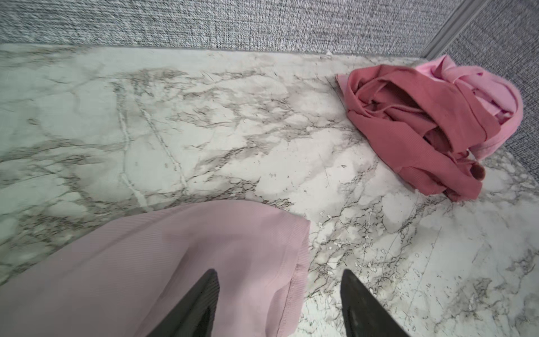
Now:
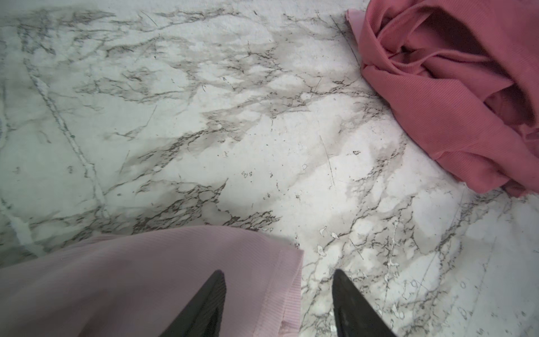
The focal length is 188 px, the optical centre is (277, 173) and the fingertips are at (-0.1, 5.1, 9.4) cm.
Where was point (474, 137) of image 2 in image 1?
[417, 157]
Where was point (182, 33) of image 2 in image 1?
[229, 86]
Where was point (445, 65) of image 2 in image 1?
[398, 113]
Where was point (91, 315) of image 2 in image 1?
[187, 247]
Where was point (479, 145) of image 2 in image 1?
[421, 162]
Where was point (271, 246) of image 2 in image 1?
[290, 218]
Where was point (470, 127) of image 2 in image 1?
[414, 151]
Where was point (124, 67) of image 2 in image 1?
[194, 105]
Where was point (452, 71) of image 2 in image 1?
[402, 117]
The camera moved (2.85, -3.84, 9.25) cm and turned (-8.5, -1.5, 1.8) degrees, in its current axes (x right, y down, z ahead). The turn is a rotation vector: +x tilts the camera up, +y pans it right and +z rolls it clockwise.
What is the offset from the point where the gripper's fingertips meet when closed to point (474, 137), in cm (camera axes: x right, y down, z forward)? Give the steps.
In image 1: (417, 157)
Lens distortion: small
Without the rotation = (417, 157) rotated by (8.5, 1.5, -1.8) degrees = (428, 123)
Disparity in x = 428 - 474 = -46 px
Pixels from centre = 428 - 277 = 151 px
Depth = (focal length * move right - pixels from centre * move ahead) / disparity = (188 * 2.85 - 151 * 9.25) / (-46) = (535.8 - 1396.75) / (-46) = -860.95 / (-46) = 18.7 cm
Right of the camera ~ 19.7 cm
Down from the camera ~ -3.4 cm
From the fingertips = (right, down, depth) - fingertips = (19.7, -3.4, 18.7) - (-0.1, 5.1, 9.4) = (19.8, -8.5, 9.3) cm
Would closing now pinch that exact spot? no
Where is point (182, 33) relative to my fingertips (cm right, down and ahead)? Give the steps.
In image 1: (229, 86)
Lens distortion: small
Without the rotation = (229, 86) rotated by (8.5, 1.5, -1.8) degrees = (227, 52)
Disparity in x = 227 - 182 = 45 px
Pixels from centre = 227 - 277 = -50 px
Depth = (focal length * move right - pixels from centre * move ahead) / disparity = (188 * 2.85 - (-50) * 9.25) / 45 = (535.8 - (-462.5)) / 45 = 998.3 / 45 = 22.2 cm
Right of the camera ~ -11.2 cm
Down from the camera ~ -15.4 cm
From the fingertips = (right, down, depth) - fingertips = (-11.2, -15.4, 22.2) - (-0.1, 5.1, 9.4) = (-11.1, -20.5, 12.8) cm
Would closing now pinch that exact spot? no
